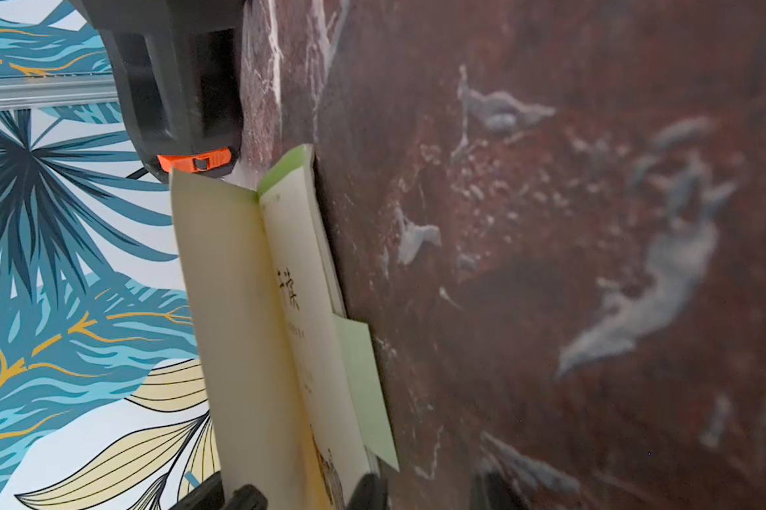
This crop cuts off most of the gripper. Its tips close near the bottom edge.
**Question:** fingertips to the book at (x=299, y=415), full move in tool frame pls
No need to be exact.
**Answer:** It's 6 centimetres to the left, 7 centimetres down and 9 centimetres forward in the gripper's frame.

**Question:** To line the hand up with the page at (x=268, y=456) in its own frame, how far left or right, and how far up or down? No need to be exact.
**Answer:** Aligning the claw with the page at (x=268, y=456) in the gripper's own frame takes 7 centimetres to the left and 7 centimetres down.

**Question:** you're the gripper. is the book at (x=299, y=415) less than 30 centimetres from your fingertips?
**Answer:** yes

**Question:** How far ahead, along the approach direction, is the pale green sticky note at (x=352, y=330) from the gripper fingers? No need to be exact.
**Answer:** Close to 7 centimetres.

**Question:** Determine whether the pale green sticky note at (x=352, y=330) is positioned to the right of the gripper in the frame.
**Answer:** no

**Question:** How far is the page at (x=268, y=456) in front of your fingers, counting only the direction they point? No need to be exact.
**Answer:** Roughly 7 centimetres ahead of the tips.

